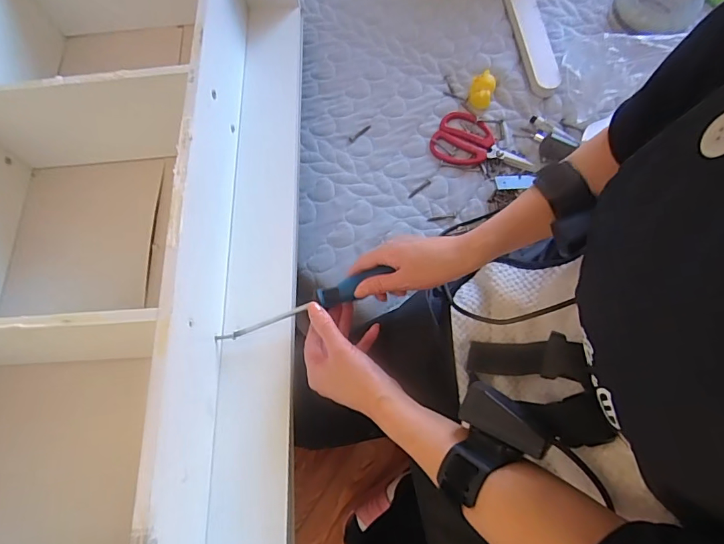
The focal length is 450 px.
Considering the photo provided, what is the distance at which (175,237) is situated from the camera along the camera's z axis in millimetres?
428

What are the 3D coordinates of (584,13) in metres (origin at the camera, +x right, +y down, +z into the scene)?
(0.370, -0.428, 0.751)

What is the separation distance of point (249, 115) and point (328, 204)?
0.285m

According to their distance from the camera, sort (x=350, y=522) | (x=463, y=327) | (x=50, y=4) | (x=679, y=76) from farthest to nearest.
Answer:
(x=350, y=522), (x=50, y=4), (x=463, y=327), (x=679, y=76)

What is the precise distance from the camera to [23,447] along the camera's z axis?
1.720 ft

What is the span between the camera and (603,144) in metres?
0.408

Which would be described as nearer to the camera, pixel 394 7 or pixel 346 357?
pixel 346 357

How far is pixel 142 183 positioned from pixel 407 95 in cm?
41.5

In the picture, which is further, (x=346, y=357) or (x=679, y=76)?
(x=346, y=357)

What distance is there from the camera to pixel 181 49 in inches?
29.71

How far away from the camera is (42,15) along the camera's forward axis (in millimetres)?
676

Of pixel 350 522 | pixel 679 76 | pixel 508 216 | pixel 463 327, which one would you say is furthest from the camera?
pixel 350 522

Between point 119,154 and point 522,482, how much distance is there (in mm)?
625

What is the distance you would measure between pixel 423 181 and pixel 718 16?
39.6cm

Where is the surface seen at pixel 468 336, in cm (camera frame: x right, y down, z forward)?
(11.1, 6.8, 47.4)

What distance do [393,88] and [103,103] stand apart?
40.7 cm

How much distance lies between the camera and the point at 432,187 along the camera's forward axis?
2.169ft

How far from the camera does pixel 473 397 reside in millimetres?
364

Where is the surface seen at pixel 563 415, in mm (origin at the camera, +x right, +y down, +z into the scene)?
(156, 112, 352)

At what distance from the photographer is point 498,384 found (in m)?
0.450

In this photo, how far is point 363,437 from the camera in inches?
21.12

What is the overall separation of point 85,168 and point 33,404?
0.316 m

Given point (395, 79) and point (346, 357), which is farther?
point (395, 79)
